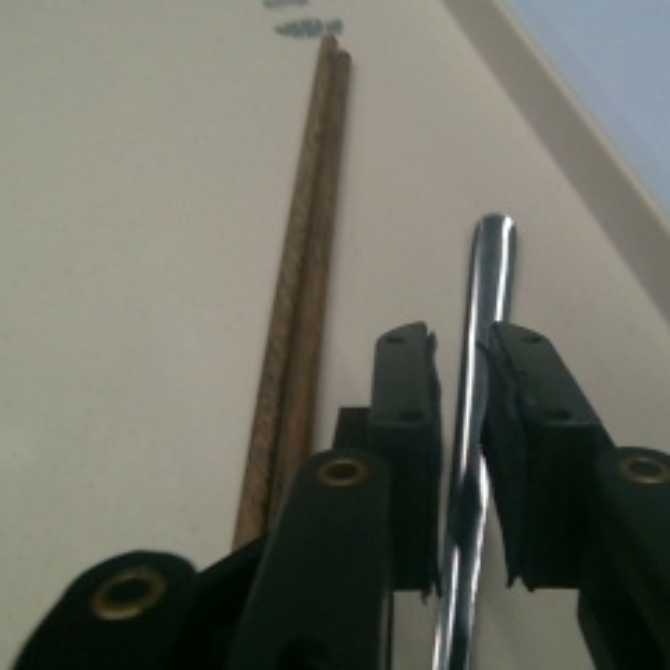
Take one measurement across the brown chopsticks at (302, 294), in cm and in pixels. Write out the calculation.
True size ~ 1.2 cm
Opposite edges: (277, 290), (326, 298)
Size in the image = sqrt((326 - 277)**2 + (298 - 290)**2) = 50 px
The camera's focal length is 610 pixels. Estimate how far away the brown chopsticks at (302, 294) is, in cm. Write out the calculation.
Distance from the camera = focal length * true size / size in the image = 610 * 1.2 / 50 = 14.6 cm
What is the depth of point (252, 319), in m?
0.140
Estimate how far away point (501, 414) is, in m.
0.086
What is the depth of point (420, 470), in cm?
7.3
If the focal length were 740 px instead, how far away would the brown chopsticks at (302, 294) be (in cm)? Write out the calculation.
Distance from the camera = focal length * true size / size in the image = 740 * 1.2 / 50 = 17.8 cm
